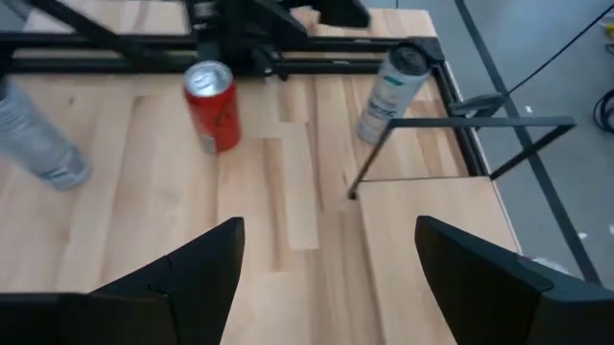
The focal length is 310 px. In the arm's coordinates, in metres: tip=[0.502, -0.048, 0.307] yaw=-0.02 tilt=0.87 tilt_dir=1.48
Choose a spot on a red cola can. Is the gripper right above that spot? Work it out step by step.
Red cola can: pixel (209, 86)
Spot straight below the gripper: (290, 312)
Gap right in the image ~ -0.108 m
Gap up in the image ~ 0.229 m
Image right, in the arm's axes = (cos(yaw), sin(yaw)) = (cos(-0.02), sin(-0.02)) = (1.000, -0.020)
Image up, in the arm's axes = (-sin(yaw), cos(yaw)) = (0.020, 1.000)
Move = gap right * image right + gap up * image up = -0.108 * (1.000, -0.020) + 0.229 * (0.020, 1.000) = (-0.103, 0.231) m
Goal = tip + move = (0.502, -0.048) + (-0.103, 0.231) = (0.399, 0.183) m
Length of the move = sqrt((-0.103)**2 + 0.231**2) = 0.253 m
Lined up (within 0.02 m)? 0.253 >= 0.02, so no
